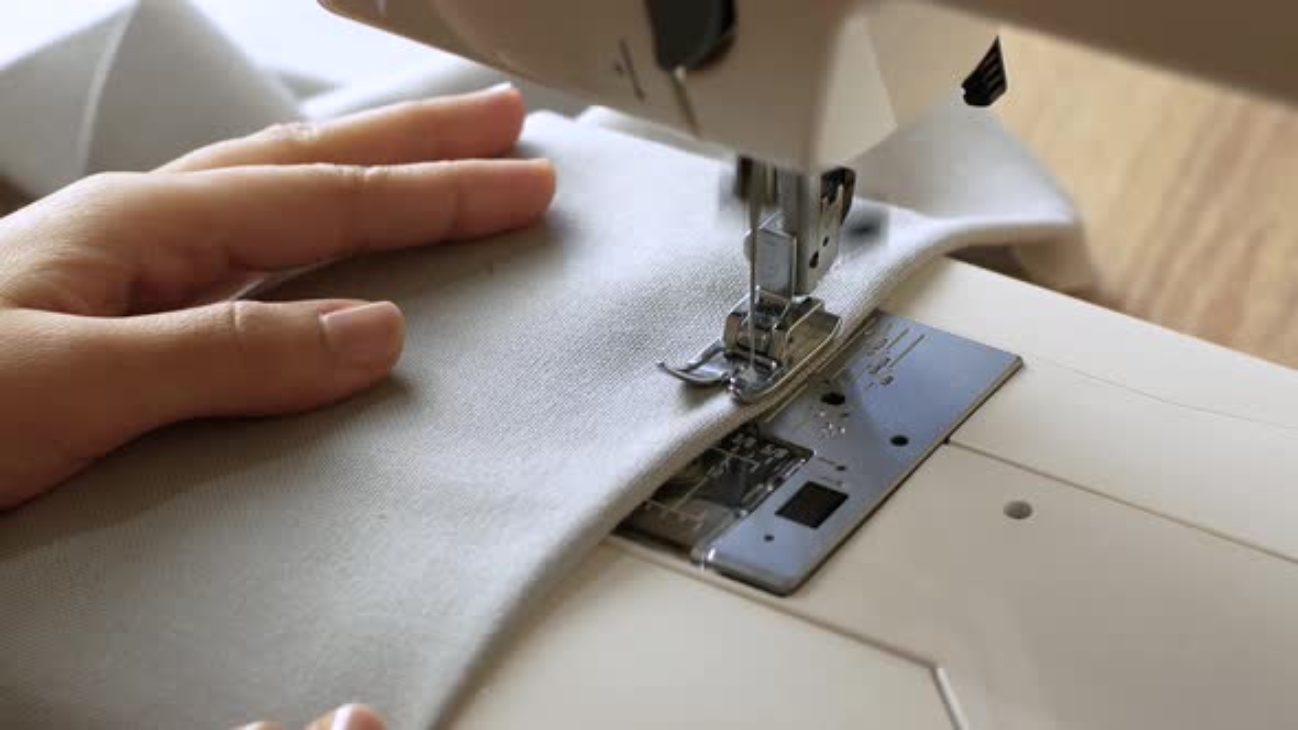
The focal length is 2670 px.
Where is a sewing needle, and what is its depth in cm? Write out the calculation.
Position in the image: (753, 260)
Edge pixels: (751, 370), (755, 161)
Size in the image = √((755 - 751)² + (370 - 161)²) = 209 px
True size ≈ 3.9 cm
Depth = focal length · true size / size in the image = 2670 · 3.9 / 209 = 49.8 cm
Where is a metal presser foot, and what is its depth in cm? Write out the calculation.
Position in the image: (777, 284)
Edge pixels: (740, 401), (812, 177)
Size in the image = √((812 - 740)² + (401 - 177)²) = 235 px
True size ≈ 4.5 cm
Depth = focal length · true size / size in the image = 2670 · 4.5 / 235 = 51.1 cm
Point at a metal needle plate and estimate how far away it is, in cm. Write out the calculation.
Position in the image: (821, 454)
Edge pixels: (676, 550), (993, 348)
Size in the image = √((993 - 676)² + (550 - 348)²) = 376 px
True size ≈ 7.0 cm
Depth = focal length · true size / size in the image = 2670 · 7.0 / 376 = 49.7 cm
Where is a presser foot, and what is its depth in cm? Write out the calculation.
Position in the image: (762, 348)
Edge pixels: (685, 381), (837, 315)
Size in the image = √((837 - 685)² + (381 - 315)²) = 166 px
True size ≈ 3.2 cm
Depth = focal length · true size / size in the image = 2670 · 3.2 / 166 = 51.5 cm
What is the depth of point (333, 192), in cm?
54.6
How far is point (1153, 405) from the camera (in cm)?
51.1
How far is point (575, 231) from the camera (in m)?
0.57
